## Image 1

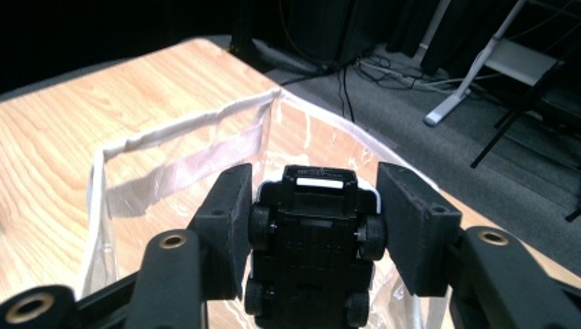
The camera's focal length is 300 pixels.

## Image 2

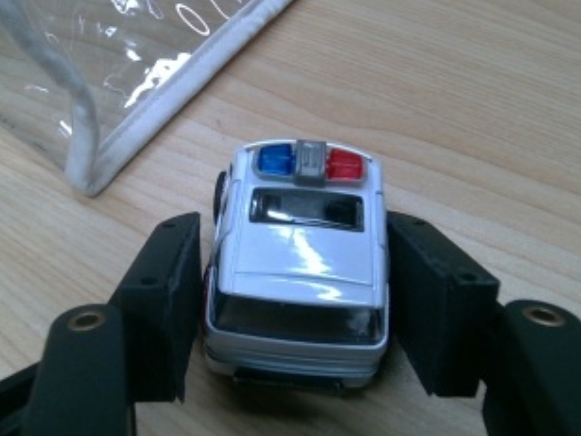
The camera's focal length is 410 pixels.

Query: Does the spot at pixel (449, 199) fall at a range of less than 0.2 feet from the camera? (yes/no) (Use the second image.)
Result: No.
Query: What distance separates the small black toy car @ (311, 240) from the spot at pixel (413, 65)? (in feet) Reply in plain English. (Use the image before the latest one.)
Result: Roughly 6.9 feet in a straight line.
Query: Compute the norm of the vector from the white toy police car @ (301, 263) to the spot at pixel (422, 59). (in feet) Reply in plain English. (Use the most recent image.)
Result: About 0.4 feet, straight-line.
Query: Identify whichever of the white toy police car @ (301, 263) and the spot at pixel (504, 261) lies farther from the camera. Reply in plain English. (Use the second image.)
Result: My answer is the spot at pixel (504, 261).
